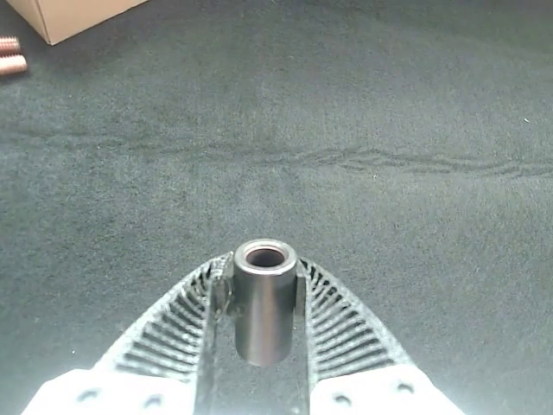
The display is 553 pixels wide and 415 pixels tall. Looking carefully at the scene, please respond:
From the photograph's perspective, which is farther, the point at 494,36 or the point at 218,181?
the point at 494,36

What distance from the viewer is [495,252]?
294mm

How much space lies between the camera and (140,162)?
0.24m

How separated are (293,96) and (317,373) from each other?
23.6 cm

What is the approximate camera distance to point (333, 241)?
25.7 cm

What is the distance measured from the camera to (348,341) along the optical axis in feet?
0.30

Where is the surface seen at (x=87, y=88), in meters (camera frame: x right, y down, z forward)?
(-0.114, -0.069, 0.242)

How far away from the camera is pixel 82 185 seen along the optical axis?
0.725 ft

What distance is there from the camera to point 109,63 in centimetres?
25.3

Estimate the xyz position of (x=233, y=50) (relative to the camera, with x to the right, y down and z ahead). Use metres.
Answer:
(-0.029, -0.110, 0.288)

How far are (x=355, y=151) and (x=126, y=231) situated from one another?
0.17 meters

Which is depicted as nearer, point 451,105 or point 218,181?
point 218,181

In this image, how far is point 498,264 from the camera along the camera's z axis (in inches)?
11.44

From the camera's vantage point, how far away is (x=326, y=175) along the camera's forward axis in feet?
0.90

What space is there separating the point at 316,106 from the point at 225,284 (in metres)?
0.21

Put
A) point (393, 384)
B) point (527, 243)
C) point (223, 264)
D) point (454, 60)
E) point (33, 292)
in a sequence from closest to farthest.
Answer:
point (393, 384) < point (223, 264) < point (33, 292) < point (527, 243) < point (454, 60)

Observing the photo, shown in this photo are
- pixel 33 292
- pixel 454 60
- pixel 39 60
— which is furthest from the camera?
pixel 454 60

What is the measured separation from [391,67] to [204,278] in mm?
286

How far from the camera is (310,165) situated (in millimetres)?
273

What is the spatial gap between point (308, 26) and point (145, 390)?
0.31m

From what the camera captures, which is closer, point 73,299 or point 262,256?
point 262,256

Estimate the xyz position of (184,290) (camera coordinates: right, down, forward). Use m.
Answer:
(-0.024, 0.024, 0.107)

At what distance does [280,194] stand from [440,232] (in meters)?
0.12
